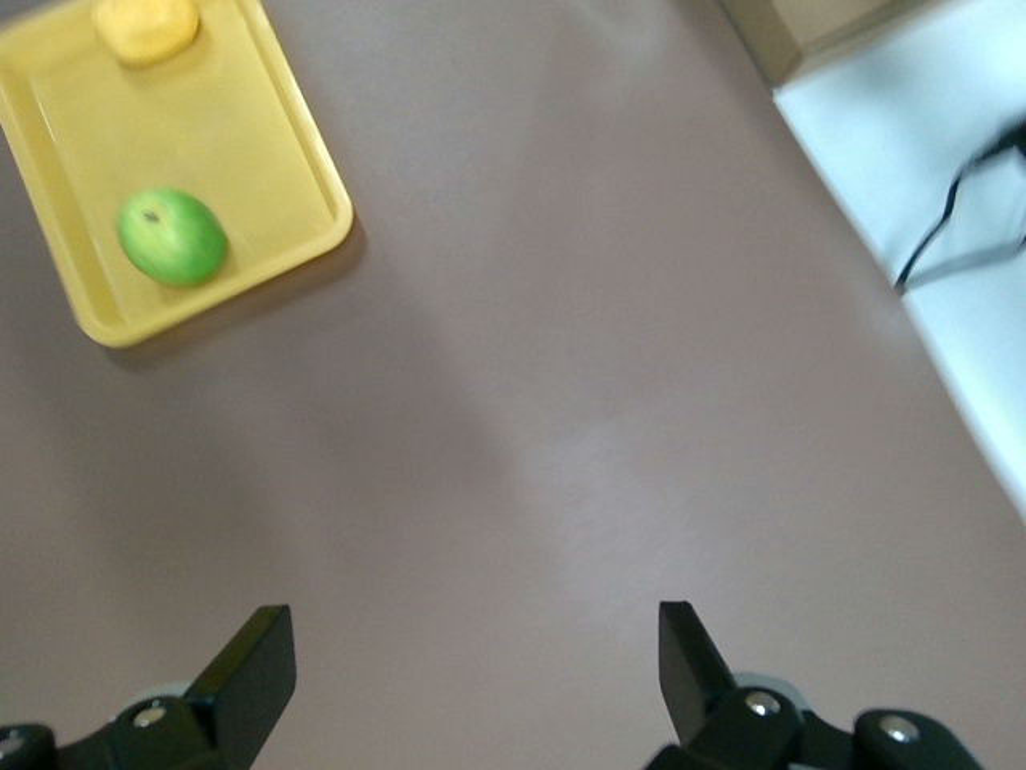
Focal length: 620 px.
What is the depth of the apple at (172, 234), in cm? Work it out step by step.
True span ≈ 7.8 cm
Endpoints: (143, 273), (198, 200)
Span in the image = √((198 - 143)² + (273 - 200)²) = 91 px
Distance from the camera = focal length · true span / span in the image = 620 · 7.8 / 91 = 53.1 cm
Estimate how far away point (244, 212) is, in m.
0.580
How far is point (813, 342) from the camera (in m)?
0.546
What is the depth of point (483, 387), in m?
0.550
